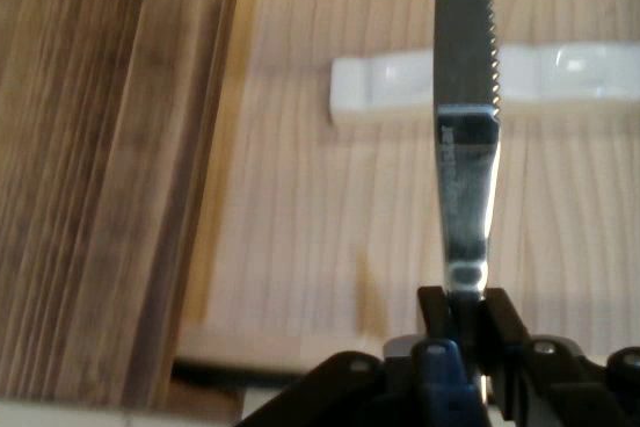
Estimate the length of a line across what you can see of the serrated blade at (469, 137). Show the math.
Actual span ≈ 1.4 cm
Opposite edges: (436, 139), (497, 136)
Span in the image = sqrt((497 - 436)^2 + (139 - 136)^2) = 61 px
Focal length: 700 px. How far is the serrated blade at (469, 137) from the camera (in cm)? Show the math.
Depth = focal length * actual span / span in the image = 700 * 1.4 / 61 = 16.1 cm
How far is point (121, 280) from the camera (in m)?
0.350
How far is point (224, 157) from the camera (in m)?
0.485
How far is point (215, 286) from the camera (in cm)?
45.9
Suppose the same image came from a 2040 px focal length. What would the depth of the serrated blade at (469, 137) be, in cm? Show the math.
Depth = focal length * actual span / span in the image = 2040 * 1.4 / 61 = 46.8 cm
